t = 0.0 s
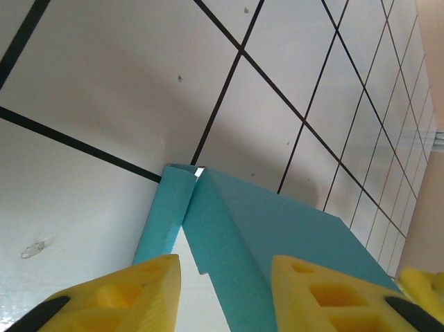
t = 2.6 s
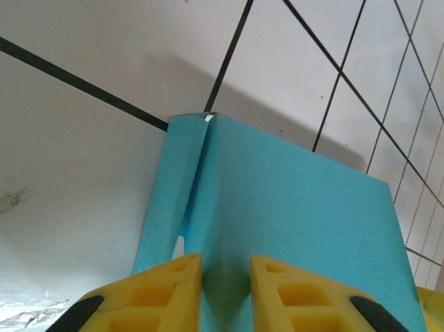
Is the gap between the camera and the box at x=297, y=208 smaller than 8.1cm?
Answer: no
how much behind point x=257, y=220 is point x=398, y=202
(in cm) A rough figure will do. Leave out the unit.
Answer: 23
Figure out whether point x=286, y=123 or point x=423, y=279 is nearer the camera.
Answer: point x=286, y=123
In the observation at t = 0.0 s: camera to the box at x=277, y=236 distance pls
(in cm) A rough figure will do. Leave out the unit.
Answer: 14
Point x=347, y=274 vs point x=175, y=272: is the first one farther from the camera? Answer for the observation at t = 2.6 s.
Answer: yes
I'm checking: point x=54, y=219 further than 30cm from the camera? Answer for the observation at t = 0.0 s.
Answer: no
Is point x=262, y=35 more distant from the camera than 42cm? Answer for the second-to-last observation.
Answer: no
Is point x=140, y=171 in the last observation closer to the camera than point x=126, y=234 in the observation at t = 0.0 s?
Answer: yes
